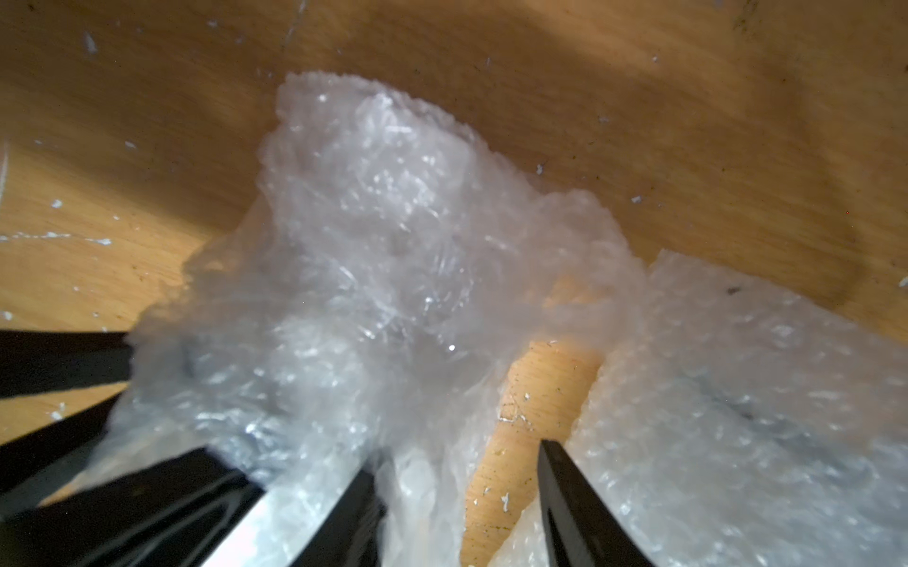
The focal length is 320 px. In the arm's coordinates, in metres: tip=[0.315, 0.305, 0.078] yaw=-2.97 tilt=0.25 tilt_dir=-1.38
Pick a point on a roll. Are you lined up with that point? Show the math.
Roll: pixel (737, 417)
Where the gripper would land: (459, 355)
Offset right in the image ≈ 0.077 m
Offset up in the image ≈ 0.017 m (measured in the arm's xy plane; from this camera angle, the point appears below the landing spot)
Image right, in the arm's axes = (cos(yaw), sin(yaw)) = (cos(-2.97), sin(-2.97)) = (-0.985, -0.171)
Image up, in the arm's axes = (-sin(yaw), cos(yaw)) = (0.171, -0.985)
Move = offset right · image right + offset up · image up = 0.077 · (-0.985, -0.171) + 0.017 · (0.171, -0.985) = (-0.073, -0.030) m
New position = tip + move = (0.315, 0.305) + (-0.073, -0.030) = (0.242, 0.275) m
Distance to move = √((-0.073)² + (-0.030)²) = 0.079 m
Lined up (within 0.02 m)? 0.079 ≥ 0.02, so no
